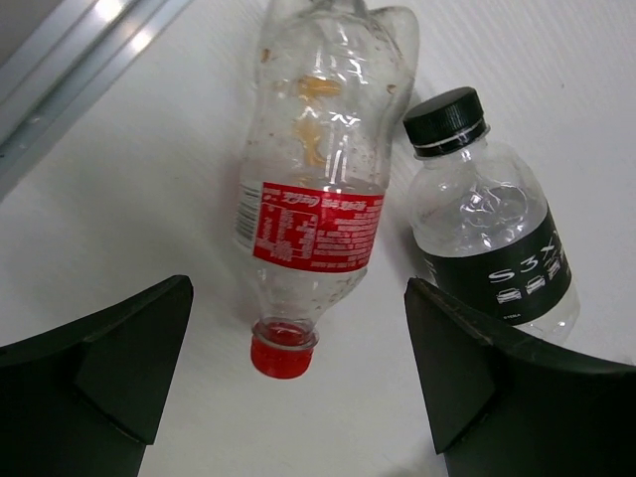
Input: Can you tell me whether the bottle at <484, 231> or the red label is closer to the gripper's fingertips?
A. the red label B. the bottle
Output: A
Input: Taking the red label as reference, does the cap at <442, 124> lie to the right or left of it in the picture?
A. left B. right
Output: B
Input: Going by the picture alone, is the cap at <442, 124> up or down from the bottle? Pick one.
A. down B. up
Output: B
